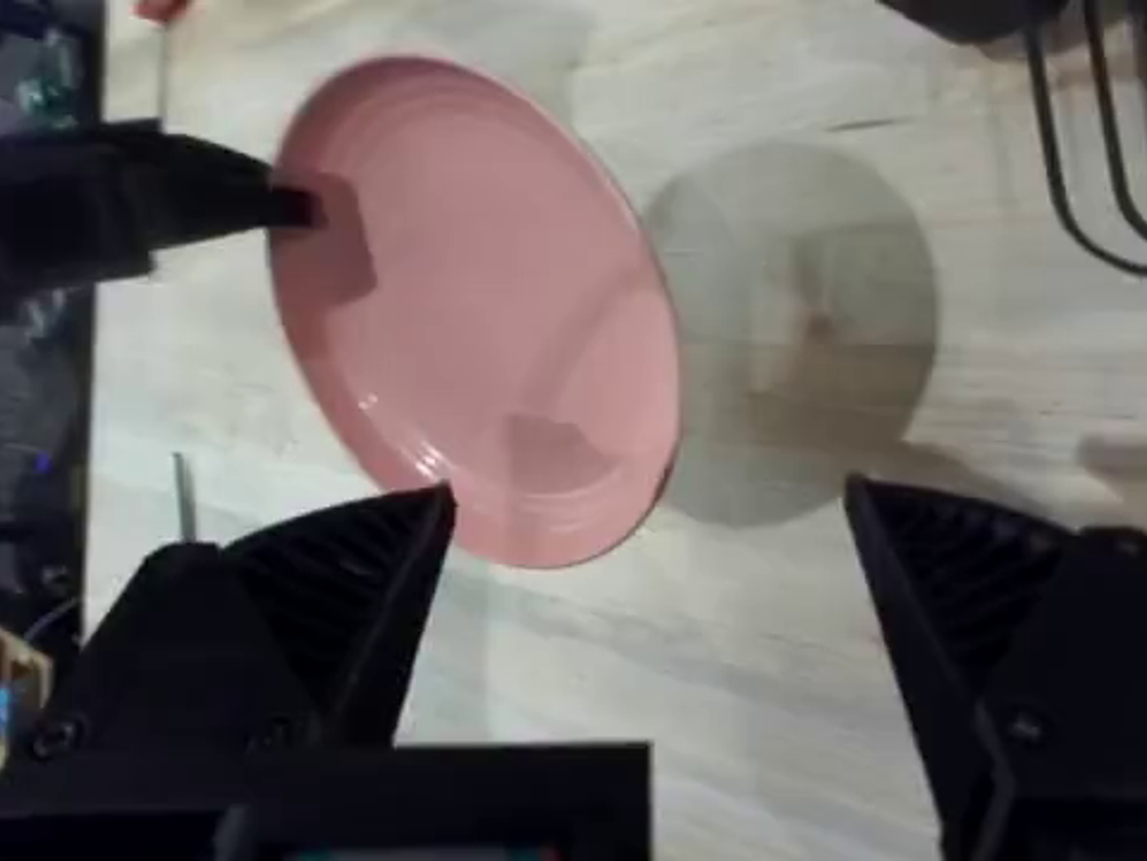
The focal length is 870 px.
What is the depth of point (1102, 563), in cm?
14.2
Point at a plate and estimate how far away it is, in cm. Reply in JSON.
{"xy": [474, 302], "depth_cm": 29.5}
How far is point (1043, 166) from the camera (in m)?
0.317
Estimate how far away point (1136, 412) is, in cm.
29.8
